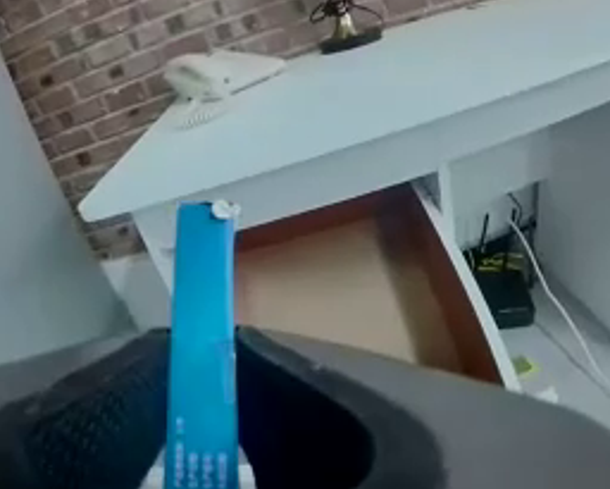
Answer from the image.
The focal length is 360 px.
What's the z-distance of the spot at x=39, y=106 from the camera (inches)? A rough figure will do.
28in
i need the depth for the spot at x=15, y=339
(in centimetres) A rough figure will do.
53cm
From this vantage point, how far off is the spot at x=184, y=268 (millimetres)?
112mm
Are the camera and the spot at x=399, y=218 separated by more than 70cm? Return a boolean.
false
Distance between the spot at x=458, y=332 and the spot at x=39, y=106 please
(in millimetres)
979mm
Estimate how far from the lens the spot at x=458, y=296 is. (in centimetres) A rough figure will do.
38cm
